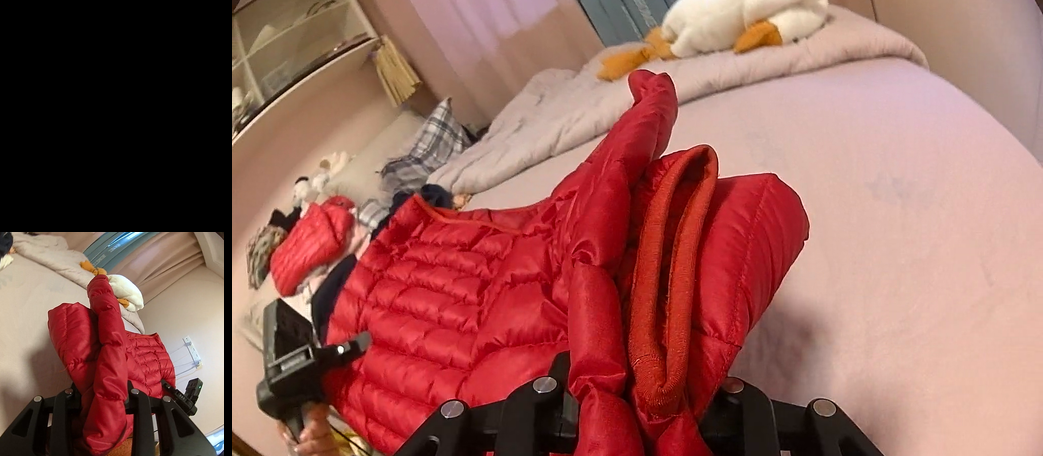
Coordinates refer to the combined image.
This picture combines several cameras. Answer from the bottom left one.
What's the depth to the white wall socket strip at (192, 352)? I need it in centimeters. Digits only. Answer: 93.5
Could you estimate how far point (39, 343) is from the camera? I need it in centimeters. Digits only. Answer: 25.0
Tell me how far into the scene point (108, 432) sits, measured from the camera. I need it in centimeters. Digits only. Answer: 5.0
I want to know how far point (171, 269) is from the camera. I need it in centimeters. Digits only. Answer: 115.9
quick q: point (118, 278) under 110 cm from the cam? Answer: yes
